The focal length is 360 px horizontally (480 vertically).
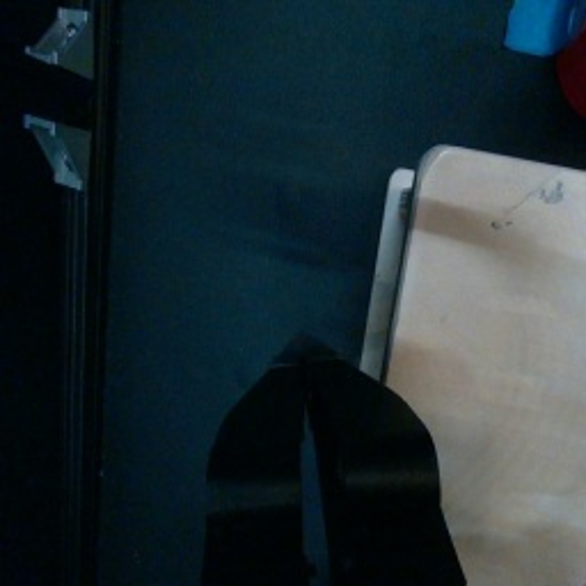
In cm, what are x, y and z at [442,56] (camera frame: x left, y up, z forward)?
(-8.2, 9.9, 19.6)

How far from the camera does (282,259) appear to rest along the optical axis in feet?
0.754

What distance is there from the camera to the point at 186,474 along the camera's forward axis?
0.889 ft

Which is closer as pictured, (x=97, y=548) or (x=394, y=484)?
(x=394, y=484)

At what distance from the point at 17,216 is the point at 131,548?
0.211 m

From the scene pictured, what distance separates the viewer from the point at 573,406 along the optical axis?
0.112 meters

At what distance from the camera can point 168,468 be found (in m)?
0.273

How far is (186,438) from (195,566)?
8.6 centimetres

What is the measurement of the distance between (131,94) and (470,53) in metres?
0.203

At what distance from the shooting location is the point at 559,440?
0.114 m

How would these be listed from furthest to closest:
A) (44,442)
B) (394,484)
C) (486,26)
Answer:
(44,442) > (486,26) > (394,484)

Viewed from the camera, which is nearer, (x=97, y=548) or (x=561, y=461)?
(x=561, y=461)

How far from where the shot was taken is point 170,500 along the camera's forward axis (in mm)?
278

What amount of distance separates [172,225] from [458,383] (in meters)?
0.190

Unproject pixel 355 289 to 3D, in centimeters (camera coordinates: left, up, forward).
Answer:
(-3.9, 0.3, 22.5)

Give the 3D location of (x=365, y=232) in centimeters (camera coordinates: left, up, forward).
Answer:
(-4.3, 2.9, 21.8)

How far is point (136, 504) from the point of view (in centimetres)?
28.4

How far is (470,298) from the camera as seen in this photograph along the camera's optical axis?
110mm

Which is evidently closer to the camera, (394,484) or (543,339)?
(394,484)

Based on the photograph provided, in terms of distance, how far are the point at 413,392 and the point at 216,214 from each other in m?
0.159

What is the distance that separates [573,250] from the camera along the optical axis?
0.104 m

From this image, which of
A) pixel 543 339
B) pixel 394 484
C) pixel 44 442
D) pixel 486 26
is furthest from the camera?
pixel 44 442

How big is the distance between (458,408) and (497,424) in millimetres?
13
